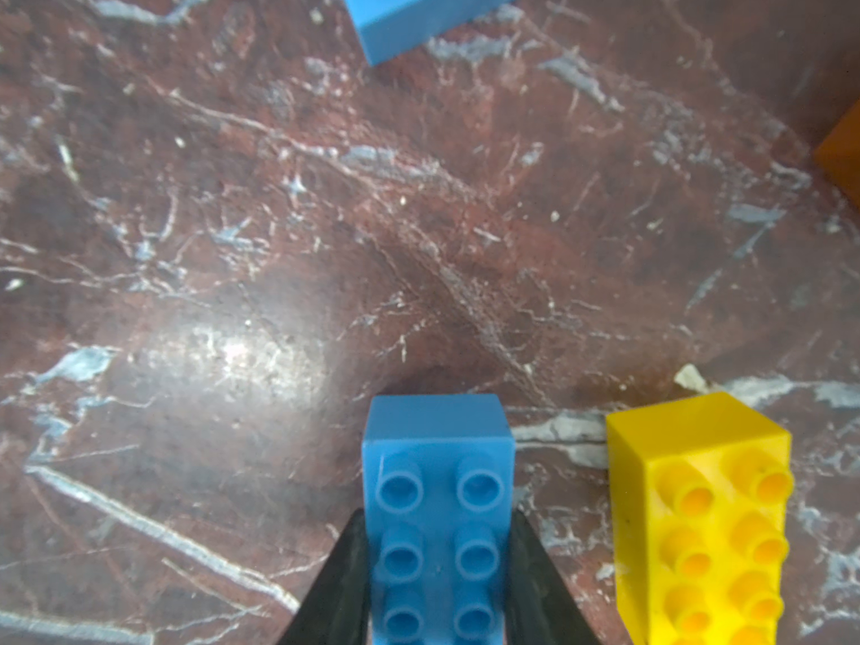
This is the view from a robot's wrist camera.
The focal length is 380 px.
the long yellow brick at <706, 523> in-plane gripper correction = 2.4 inches right, 0.4 inches up.
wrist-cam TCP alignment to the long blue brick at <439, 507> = 0.0 inches right, 0.7 inches up.
